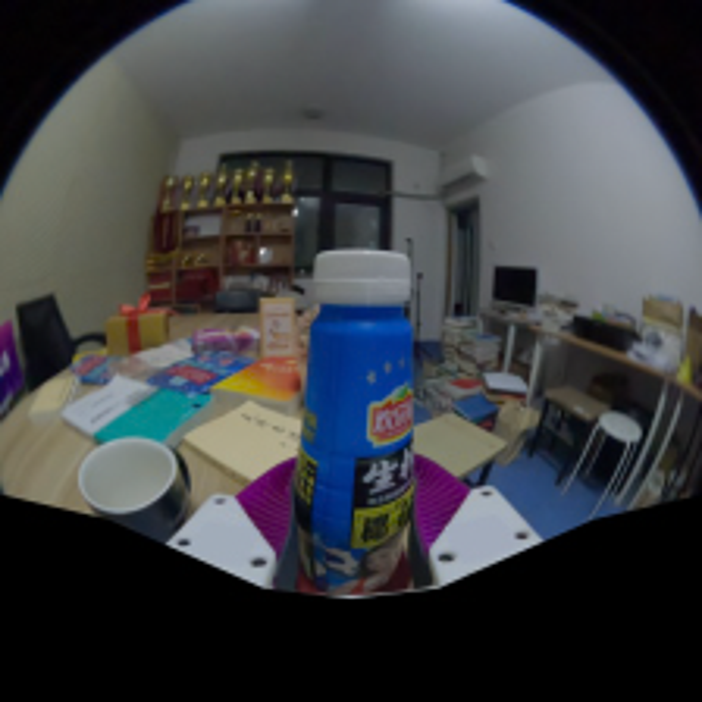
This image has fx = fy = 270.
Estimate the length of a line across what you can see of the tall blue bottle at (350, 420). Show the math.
Physical size ~ 3.7 cm
Opposite edges: (306, 418), (413, 424)
Size in pixels = sqrt((413 - 306)**2 + (424 - 418)**2) = 107 px
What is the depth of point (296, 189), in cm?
298.4
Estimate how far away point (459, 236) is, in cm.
348.6
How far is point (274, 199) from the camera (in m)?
2.799
